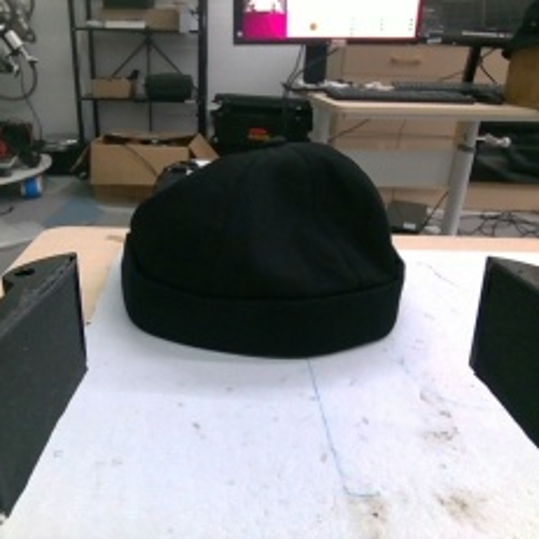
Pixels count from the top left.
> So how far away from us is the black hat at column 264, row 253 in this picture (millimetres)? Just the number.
274
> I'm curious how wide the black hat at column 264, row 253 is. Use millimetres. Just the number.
166
